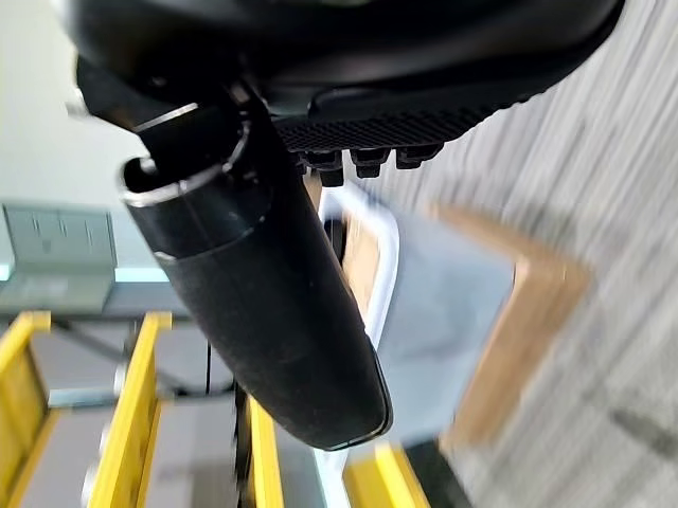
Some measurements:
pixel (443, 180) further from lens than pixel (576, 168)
yep
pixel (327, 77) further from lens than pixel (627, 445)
nope
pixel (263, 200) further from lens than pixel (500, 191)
nope
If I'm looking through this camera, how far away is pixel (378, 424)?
90 mm
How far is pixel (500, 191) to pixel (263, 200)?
931 mm
